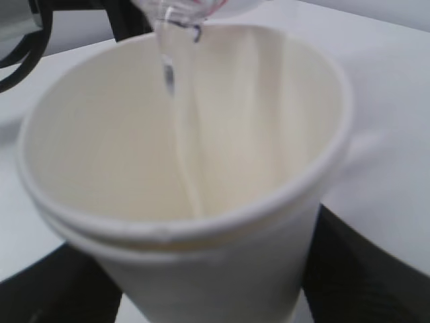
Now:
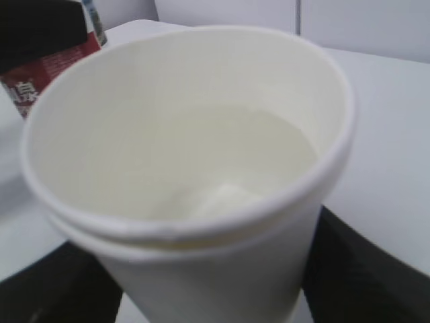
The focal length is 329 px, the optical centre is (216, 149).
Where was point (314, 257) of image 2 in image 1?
on the gripper
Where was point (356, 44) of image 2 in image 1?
out of view
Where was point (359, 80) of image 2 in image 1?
out of view
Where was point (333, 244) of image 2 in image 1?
on the gripper
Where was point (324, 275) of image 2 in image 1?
on the gripper
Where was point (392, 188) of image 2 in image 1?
out of view
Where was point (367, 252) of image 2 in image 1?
on the gripper
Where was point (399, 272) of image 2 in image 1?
on the gripper
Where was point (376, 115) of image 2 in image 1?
out of view
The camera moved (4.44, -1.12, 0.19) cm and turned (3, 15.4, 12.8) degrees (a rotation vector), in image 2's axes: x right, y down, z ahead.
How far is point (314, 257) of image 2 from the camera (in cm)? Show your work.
Same point in image 1: it moves with the camera, so can't triangulate
Estimated depth ≈ 9.8 cm
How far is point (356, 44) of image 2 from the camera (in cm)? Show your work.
Same point in image 1: out of view, so can't triangulate
Estimated depth ≈ 38.5 cm
